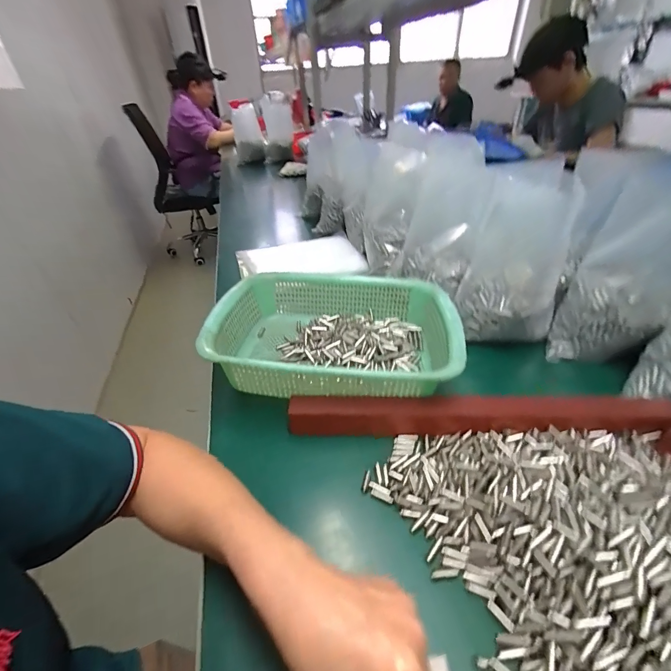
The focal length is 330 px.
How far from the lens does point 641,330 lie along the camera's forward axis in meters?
0.399

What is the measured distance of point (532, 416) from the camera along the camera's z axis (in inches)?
13.51

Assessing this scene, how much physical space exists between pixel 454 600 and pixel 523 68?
1.640 metres

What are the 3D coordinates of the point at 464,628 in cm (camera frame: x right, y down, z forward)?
(9.2, 21.0, 23.9)

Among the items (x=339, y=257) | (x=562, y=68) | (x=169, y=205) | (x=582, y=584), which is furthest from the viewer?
(x=169, y=205)

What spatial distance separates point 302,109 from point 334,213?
1594mm

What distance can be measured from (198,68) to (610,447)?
2771 mm

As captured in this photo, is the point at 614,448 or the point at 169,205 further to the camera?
the point at 169,205

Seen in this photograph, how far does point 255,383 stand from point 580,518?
1.030 ft

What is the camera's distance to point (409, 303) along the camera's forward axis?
50.7 cm

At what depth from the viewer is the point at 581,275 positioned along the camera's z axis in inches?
18.06

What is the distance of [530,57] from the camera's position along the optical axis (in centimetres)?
117.3

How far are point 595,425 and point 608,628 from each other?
0.633ft

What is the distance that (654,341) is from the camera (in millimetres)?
387

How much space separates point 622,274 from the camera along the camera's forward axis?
0.405 m

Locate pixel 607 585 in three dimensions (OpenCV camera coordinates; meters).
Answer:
(0.175, 0.161, 0.215)

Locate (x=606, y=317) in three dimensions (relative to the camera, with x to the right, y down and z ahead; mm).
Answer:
(332, -22, 409)

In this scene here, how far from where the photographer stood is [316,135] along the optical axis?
812 millimetres

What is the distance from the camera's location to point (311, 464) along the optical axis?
1.182 feet

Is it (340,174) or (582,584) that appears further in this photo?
(340,174)

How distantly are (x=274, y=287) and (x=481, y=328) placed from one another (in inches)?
12.29

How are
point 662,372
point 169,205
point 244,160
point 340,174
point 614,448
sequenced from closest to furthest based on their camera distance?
point 614,448 → point 662,372 → point 340,174 → point 244,160 → point 169,205

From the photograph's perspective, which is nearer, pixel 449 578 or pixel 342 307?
pixel 449 578
